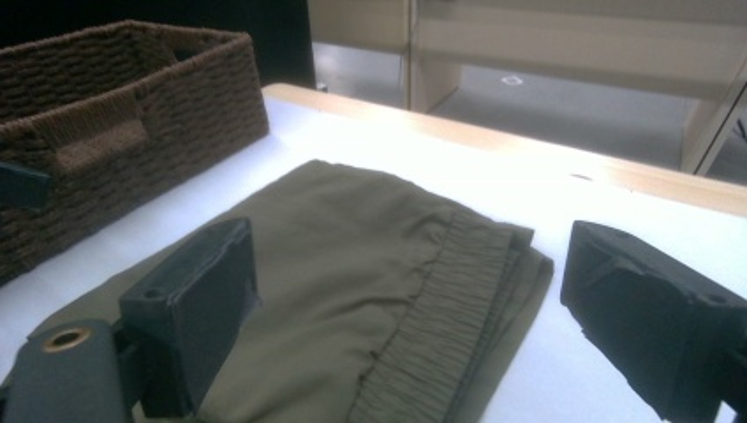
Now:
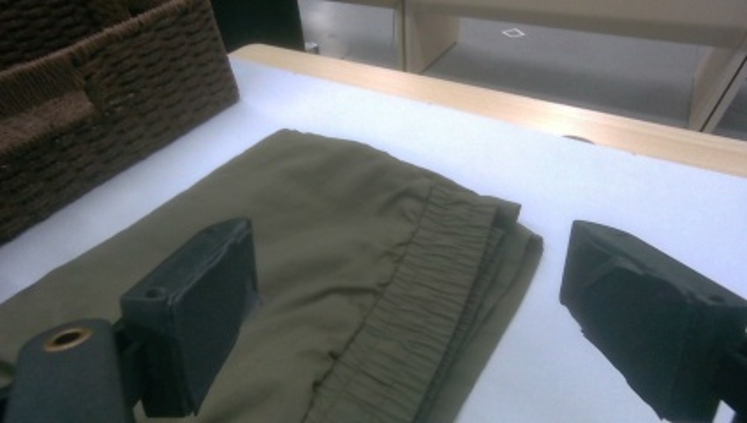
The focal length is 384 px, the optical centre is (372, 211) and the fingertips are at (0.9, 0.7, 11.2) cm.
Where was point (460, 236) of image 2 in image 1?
[481, 256]
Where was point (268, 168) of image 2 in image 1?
[303, 193]
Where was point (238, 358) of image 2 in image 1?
[284, 358]
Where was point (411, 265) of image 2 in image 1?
[437, 280]
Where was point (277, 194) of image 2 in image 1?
[311, 217]
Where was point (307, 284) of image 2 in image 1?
[344, 295]
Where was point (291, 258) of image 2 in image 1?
[328, 272]
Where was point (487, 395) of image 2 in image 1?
[509, 396]
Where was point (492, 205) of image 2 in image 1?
[508, 230]
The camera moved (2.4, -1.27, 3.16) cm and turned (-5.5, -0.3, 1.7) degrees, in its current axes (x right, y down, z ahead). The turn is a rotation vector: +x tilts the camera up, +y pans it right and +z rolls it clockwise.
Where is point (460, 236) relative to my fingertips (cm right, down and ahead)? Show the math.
Same point in image 1: (481, 256)
Lens distortion: small
Corrected for the turn = (481, 256) rotated by (5.5, 0.3, -1.7) degrees = (483, 216)
Parallax in x = 483 − 460 = 23 px
Pixels from centre = 483 − 372 = 111 px
Depth = (focal length × move right − pixels from centre × move ahead) ÷ parallax = (384 × 2.4 − 111 × 3.16) ÷ 23 = (921.6 − 350.76) ÷ 23 = 570.84 ÷ 23 = 24.8 cm
Right of the camera = (x − centre x) × depth ÷ focal length = (460 − 372) × 24.8 ÷ 384 = 5.7 cm
Down from the camera = (y − centre y) × depth ÷ focal length = (236 − 211) × 24.8 ÷ 384 = 1.6 cm
Offset = (right, down, depth) − fingertips = (5.7, 1.6, 24.8) − (0.9, 0.7, 11.2) = (4.8, 0.9, 13.6) cm
Between the fingers? no
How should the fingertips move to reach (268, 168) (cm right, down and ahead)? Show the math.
Same point in image 1: (303, 193)
Lens distortion: small
Corrected for the turn = (303, 193) rotated by (5.5, 0.3, -1.7) degrees = (303, 158)
Parallax in x = 303 − 268 = 35 px
Pixels from centre = 303 − 372 = -69 px
Depth = (focal length × move right − pixels from centre × move ahead) ÷ parallax = (384 × 2.4 − (-69) × 3.16) ÷ 35 = (921.6 − (-218.04)) ÷ 35 = 1139.64 ÷ 35 = 32.6 cm
Right of the camera = (x − centre x) × depth ÷ focal length = (268 − 372) × 32.6 ÷ 384 = -8.8 cm
Down from the camera = (y − centre y) × depth ÷ focal length = (168 − 211) × 32.6 ÷ 384 = -3.7 cm
Offset = (right, down, depth) − fingertips = (-8.8, -3.7, 32.6) − (0.9, 0.7, 11.2) = (-9.7, -4.4, 21.4) cm
Between the fingers? no
